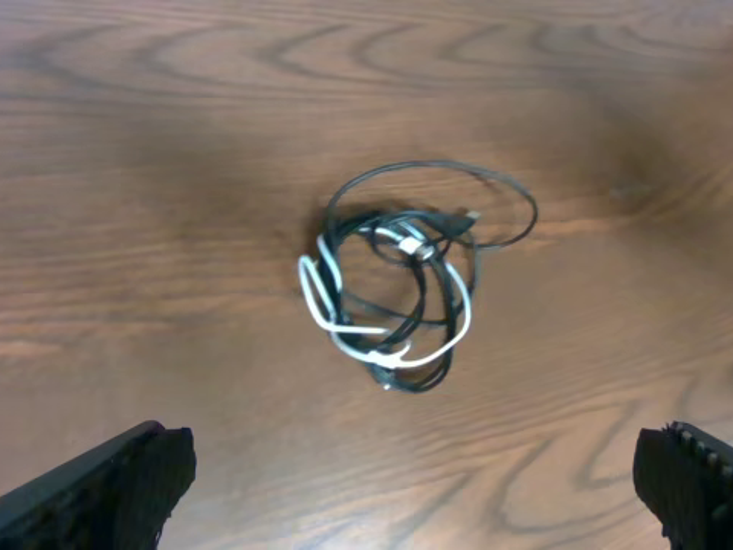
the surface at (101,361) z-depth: 381 mm
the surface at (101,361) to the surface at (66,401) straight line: 33 mm
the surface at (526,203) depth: 520 mm
